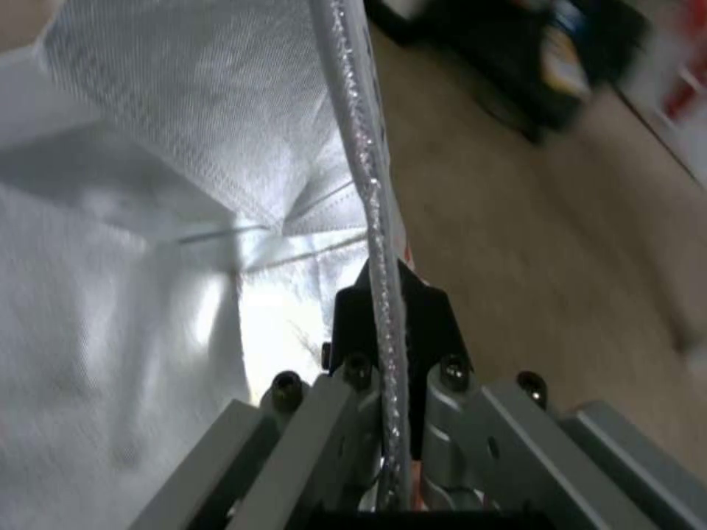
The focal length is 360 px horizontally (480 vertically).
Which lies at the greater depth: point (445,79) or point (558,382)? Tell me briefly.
point (445,79)

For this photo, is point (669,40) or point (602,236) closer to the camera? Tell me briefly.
Point (602,236) is closer to the camera.

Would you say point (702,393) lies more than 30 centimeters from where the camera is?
Yes.

